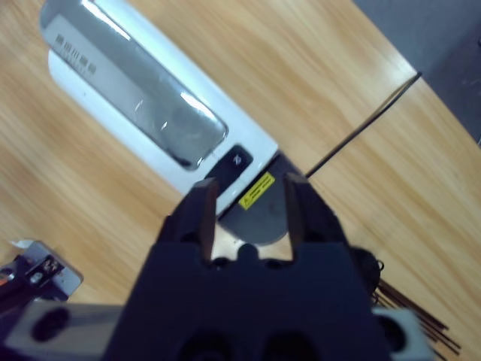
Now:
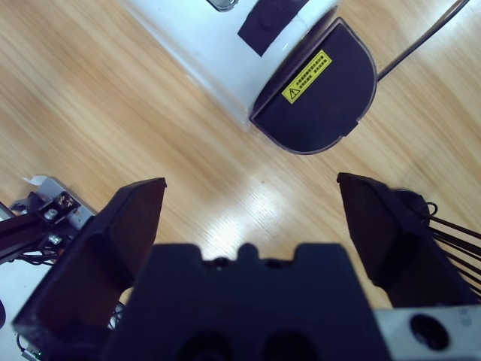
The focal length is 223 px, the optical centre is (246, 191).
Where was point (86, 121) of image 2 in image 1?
[73, 191]
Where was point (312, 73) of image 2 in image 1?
[260, 188]
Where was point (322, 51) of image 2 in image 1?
[267, 172]
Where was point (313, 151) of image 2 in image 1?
[264, 245]
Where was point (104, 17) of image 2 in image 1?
hidden
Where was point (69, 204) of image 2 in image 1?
[54, 267]
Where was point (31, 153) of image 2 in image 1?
[19, 218]
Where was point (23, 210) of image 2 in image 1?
[10, 275]
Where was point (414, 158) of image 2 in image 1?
[362, 220]
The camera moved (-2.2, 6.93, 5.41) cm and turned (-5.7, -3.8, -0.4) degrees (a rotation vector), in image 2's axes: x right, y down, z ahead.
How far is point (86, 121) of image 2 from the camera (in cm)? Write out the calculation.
Same point in image 1: (73, 191)
Lens distortion: small
Corrected for the turn = (73, 191) rotated by (5.7, 3.8, 0.4) degrees = (95, 168)
Parallax in y = 168 − 121 = 47 px
Pixels from centre = 168 − 191 = -23 px
Depth = (focal length × move down − pixels from centre × move ahead) / parallax = (223 × 6.93 − (-23) × 5.41) / 47 = (1545.39 − (-124.43)) / 47 = 1669.82 / 47 = 35.5 cm
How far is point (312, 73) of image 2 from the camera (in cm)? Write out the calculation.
Same point in image 1: (260, 188)
Lens distortion: small
Corrected for the turn = (260, 188) rotated by (5.7, 3.8, 0.4) degrees = (275, 166)
Parallax in y = 166 − 73 = 93 px
Pixels from centre = 166 − 191 = -25 px
Depth = (focal length × move down − pixels from centre × move ahead) / parallax = (223 × 6.93 − (-25) × 5.41) / 93 = (1545.39 − (-135.25)) / 93 = 1680.64 / 93 = 18.1 cm
